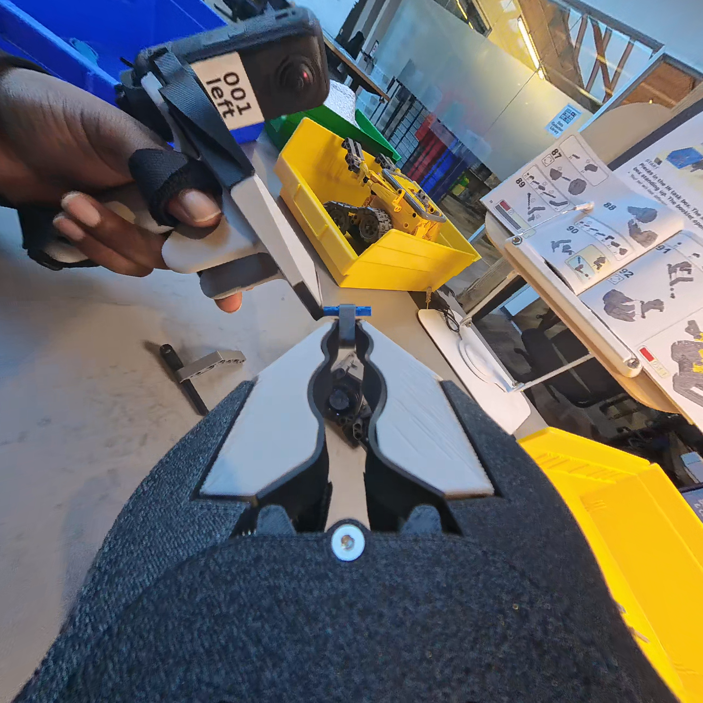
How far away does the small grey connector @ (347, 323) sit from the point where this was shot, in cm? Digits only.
13.8
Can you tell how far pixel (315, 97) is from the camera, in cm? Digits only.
19.6
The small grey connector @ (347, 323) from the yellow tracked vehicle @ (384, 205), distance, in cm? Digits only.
32.7
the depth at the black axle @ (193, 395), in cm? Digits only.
18.9
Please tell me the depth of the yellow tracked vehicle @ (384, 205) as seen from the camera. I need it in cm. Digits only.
40.3
